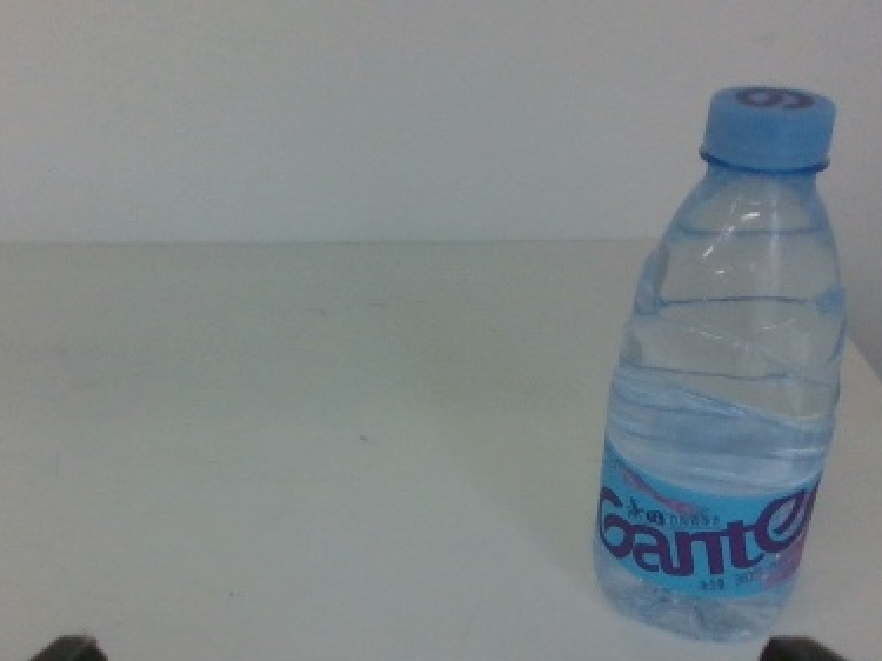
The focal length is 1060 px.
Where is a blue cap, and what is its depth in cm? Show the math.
Location: (767, 132)
Edge pixels: (708, 120), (832, 138)
Size in the image = sqrt((832 - 708)^2 + (138 - 120)^2) = 125 px
True size: about 3.0 cm
Distance from the camera = focal length * true size / size in the image = 1060 * 3.0 / 125 = 25.4 cm
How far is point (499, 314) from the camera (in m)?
0.557
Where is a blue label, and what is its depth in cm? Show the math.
Location: (711, 544)
Edge pixels: (597, 511), (804, 544)
Size in the image = sqrt((804 - 597)^2 + (544 - 511)^2) = 210 px
True size: about 6.2 cm
Distance from the camera = focal length * true size / size in the image = 1060 * 6.2 / 210 = 31.3 cm
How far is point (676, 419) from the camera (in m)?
0.305
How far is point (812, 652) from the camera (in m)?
0.112
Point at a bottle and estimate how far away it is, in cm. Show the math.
Location: (725, 375)
Edge pixels: (687, 637), (771, 88)
Size in the image = sqrt((771 - 687)^2 + (637 - 88)^2) = 555 px
True size: about 16.7 cm
Distance from the camera = focal length * true size / size in the image = 1060 * 16.7 / 555 = 31.9 cm
